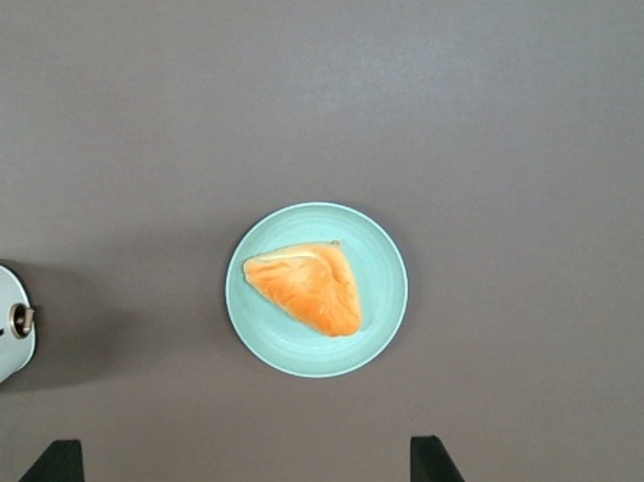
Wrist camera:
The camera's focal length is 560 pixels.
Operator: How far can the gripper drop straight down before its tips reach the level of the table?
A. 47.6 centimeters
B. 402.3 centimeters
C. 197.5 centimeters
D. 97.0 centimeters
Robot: A
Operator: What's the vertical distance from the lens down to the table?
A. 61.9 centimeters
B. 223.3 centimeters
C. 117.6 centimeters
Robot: A
